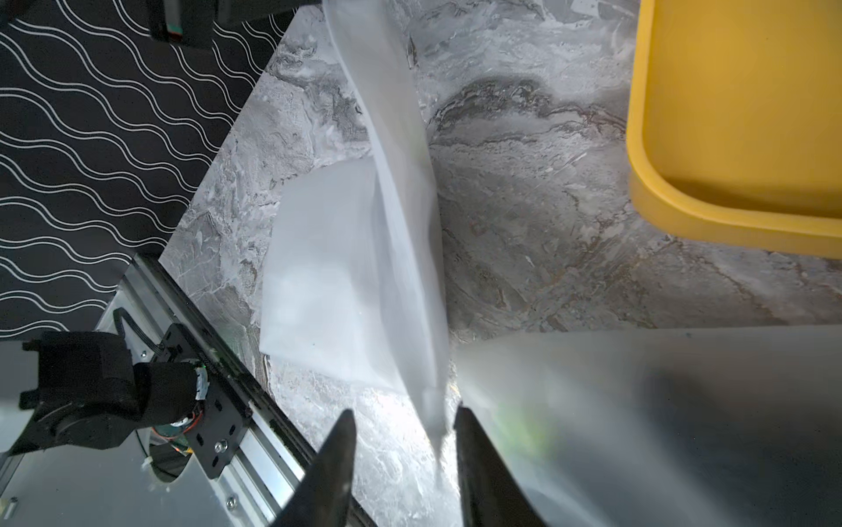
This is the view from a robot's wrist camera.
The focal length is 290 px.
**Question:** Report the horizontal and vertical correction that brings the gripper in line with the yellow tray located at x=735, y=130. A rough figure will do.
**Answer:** 241 mm right and 69 mm up.

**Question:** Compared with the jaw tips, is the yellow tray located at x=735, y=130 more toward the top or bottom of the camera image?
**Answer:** Top.

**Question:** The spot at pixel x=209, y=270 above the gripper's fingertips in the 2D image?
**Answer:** Yes.

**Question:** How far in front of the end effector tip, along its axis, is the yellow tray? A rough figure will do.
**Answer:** Approximately 174 mm.

